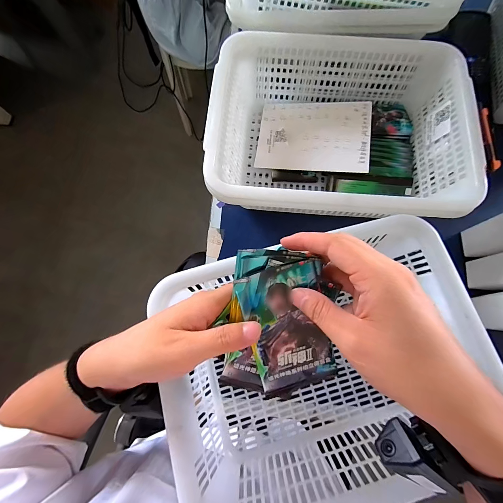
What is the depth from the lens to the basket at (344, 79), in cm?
38.8
